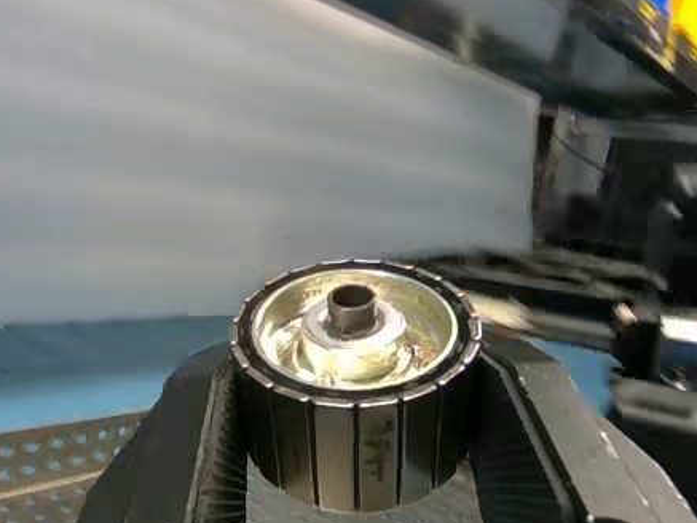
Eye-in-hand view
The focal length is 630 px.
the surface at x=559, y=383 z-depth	8 centimeters
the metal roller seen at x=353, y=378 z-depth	8 centimeters
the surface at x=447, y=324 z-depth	9 centimeters
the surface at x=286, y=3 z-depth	71 centimeters
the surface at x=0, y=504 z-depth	34 centimeters
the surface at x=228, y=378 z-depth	9 centimeters
